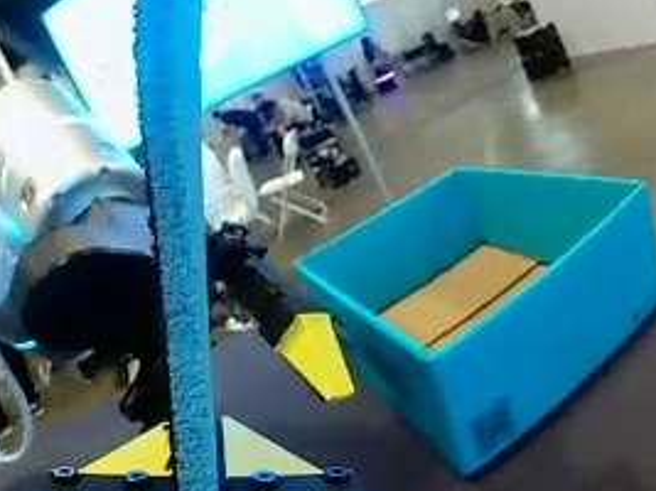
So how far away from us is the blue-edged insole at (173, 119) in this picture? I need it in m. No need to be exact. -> 0.06
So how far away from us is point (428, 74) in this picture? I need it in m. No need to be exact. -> 6.82
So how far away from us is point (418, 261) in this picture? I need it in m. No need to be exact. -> 0.78
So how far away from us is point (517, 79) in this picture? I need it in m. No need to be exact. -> 5.69
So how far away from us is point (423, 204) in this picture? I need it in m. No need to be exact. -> 0.77
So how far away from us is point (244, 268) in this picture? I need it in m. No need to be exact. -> 0.25
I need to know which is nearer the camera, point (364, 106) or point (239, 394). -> point (239, 394)
